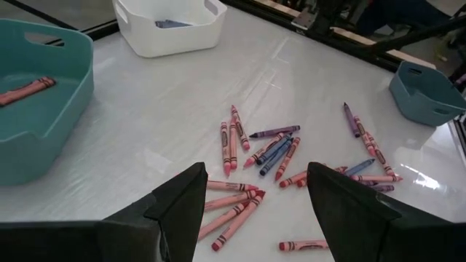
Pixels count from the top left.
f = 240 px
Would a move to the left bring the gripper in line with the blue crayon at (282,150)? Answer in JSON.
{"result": false}
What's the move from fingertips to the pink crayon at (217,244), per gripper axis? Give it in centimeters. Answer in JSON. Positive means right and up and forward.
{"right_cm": -2.9, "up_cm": -13.7, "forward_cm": 9.3}
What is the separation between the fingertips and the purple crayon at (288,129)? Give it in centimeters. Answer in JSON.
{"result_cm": 29.8}
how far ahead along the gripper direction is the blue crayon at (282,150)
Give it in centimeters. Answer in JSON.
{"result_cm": 23.0}
